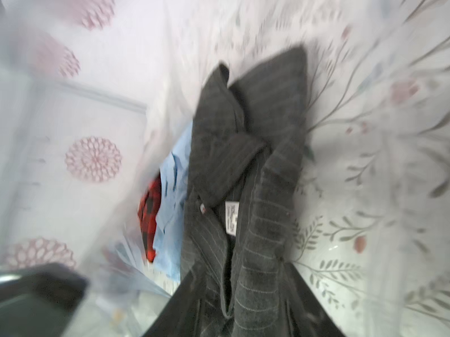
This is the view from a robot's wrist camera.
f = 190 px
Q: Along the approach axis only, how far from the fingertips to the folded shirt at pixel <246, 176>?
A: roughly 12.5 centimeters
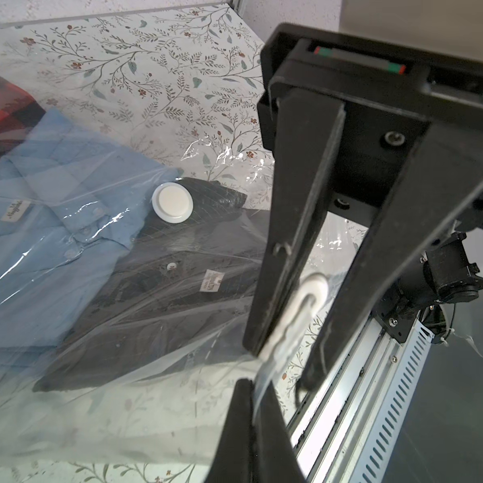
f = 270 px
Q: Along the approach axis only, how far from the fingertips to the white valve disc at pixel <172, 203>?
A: roughly 29.5 centimeters
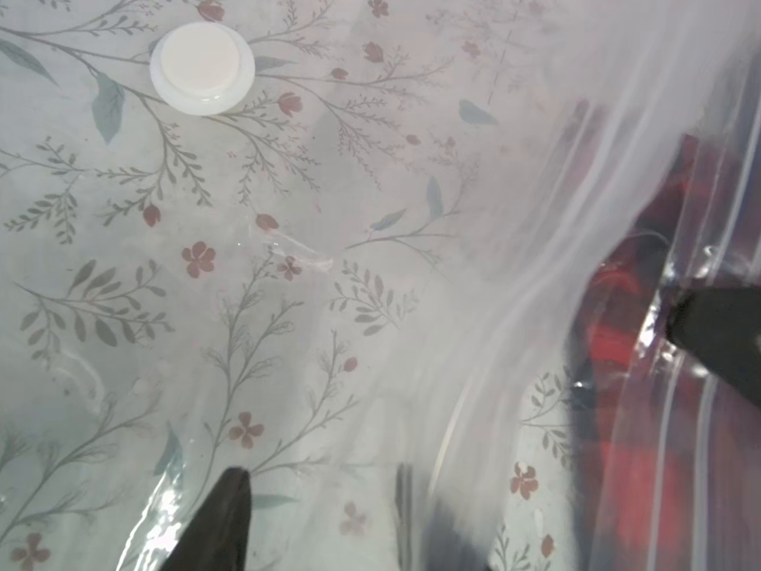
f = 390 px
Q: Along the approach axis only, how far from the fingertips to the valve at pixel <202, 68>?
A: roughly 18.1 centimeters
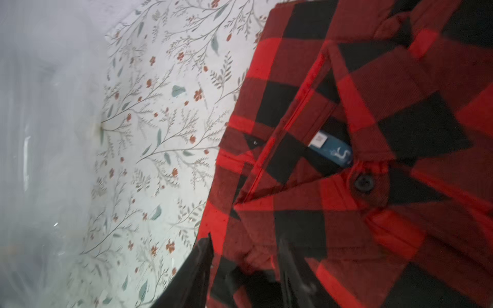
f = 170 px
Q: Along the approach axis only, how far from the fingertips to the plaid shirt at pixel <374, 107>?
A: roughly 6.2 centimeters
